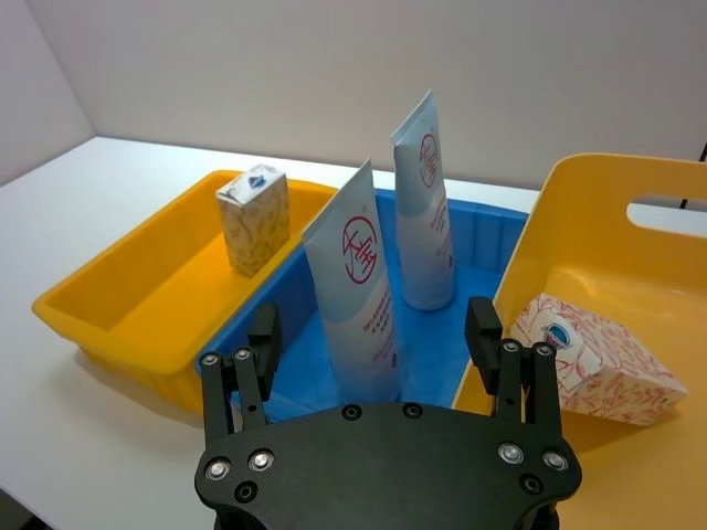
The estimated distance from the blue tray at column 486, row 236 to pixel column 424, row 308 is 0.083 m.
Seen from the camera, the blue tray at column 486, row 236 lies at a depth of 0.378 m.
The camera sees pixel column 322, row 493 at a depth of 0.097 m.
